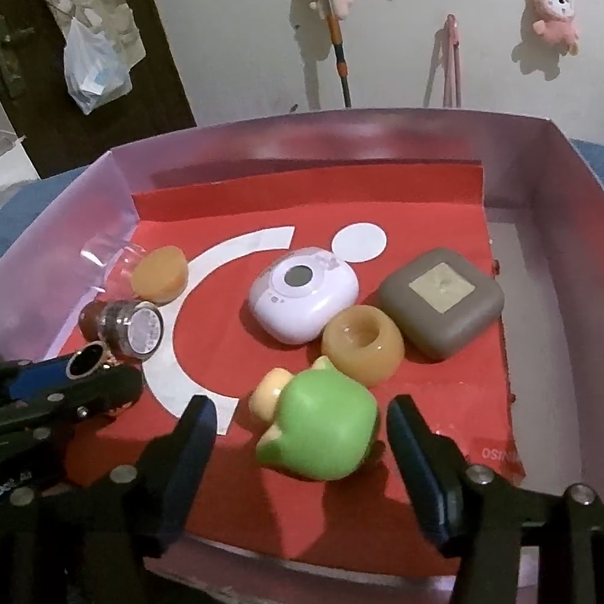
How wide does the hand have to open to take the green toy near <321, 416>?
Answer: ~37mm
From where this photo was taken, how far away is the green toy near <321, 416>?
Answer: ~116mm
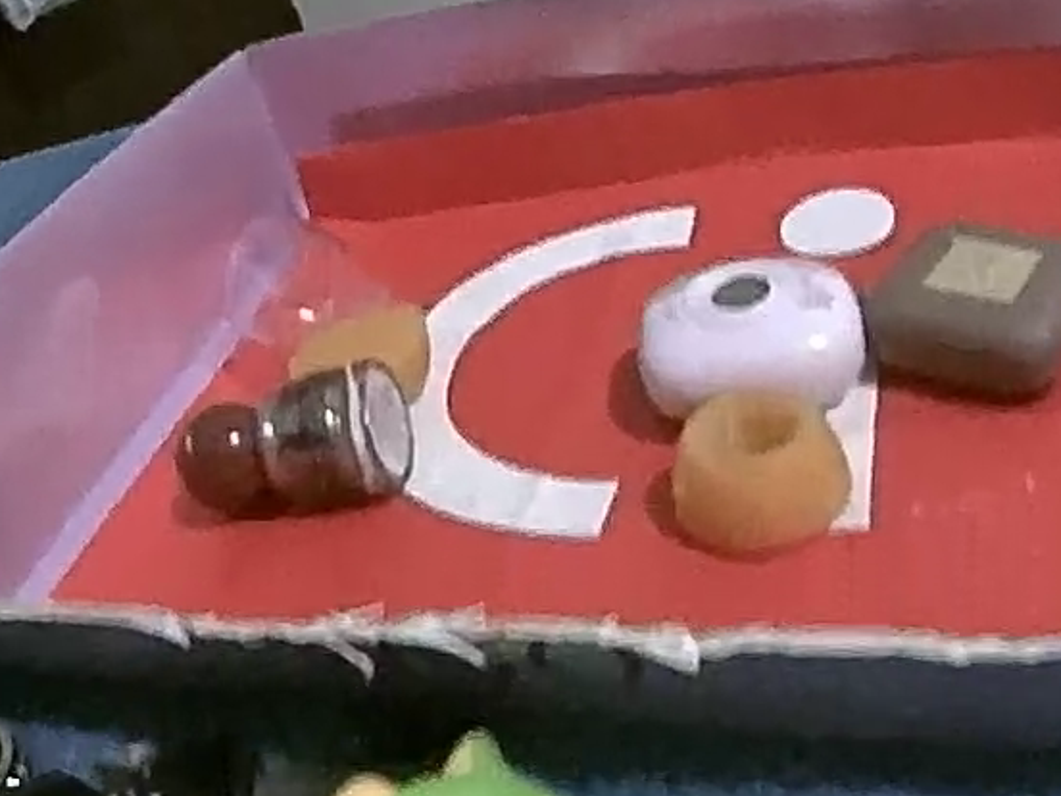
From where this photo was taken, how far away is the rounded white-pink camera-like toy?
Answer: ~246mm
